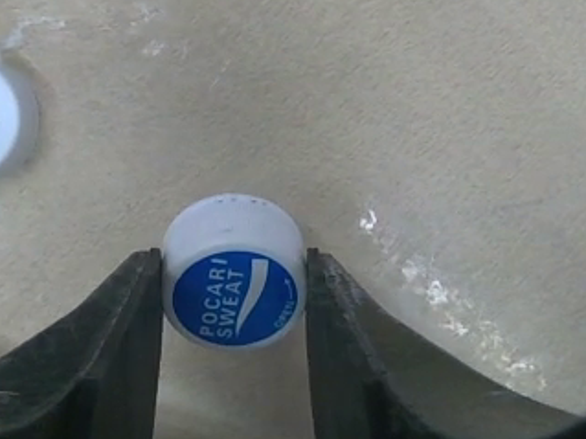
far object point 67,340 vs point 421,434 = point 67,340
direct distance point 458,155–point 232,417 (meters) = 0.08
point 232,417 depth from viewpoint (meters) = 0.18
